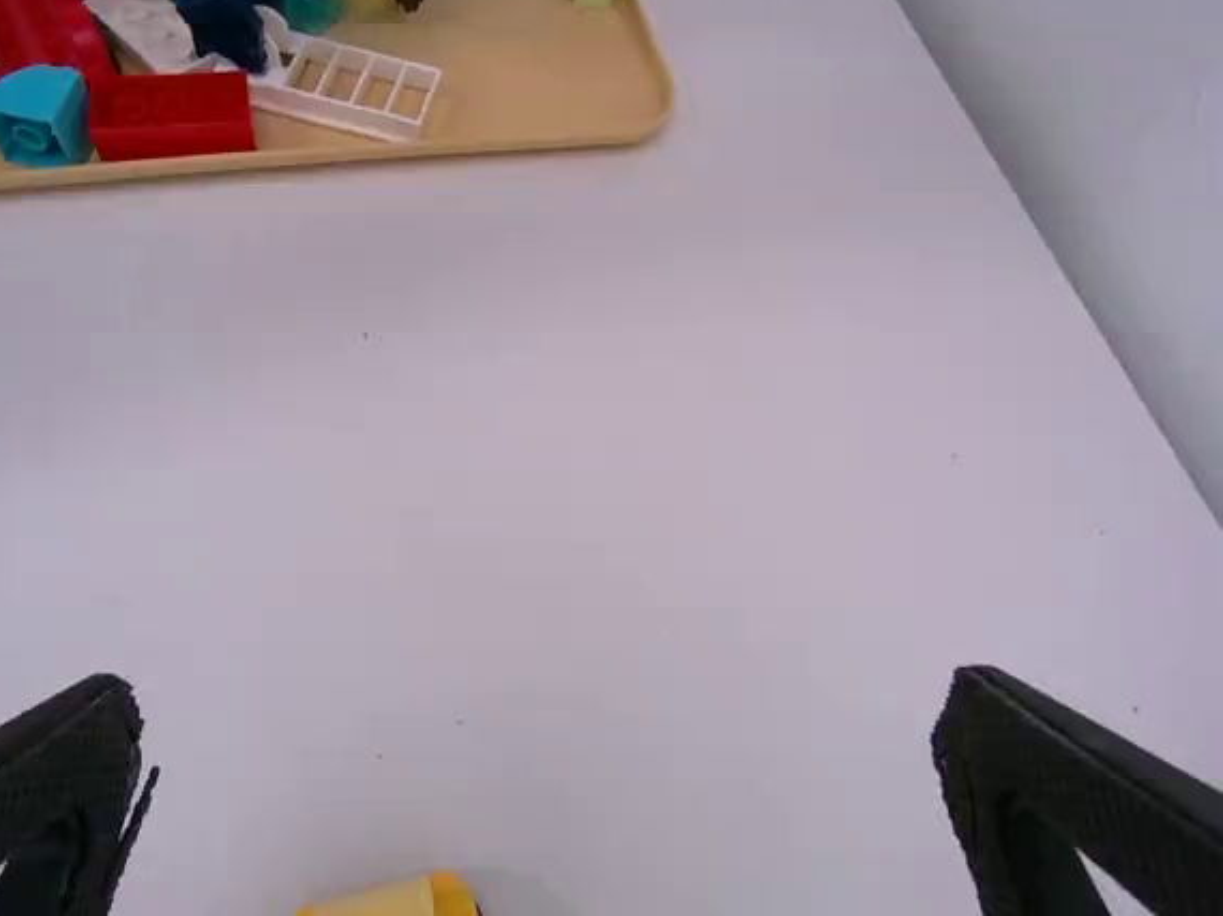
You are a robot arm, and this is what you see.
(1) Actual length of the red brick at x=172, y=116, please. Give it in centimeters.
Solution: 6.4 cm
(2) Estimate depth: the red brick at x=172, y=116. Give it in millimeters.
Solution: 349 mm
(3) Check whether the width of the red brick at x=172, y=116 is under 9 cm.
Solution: yes
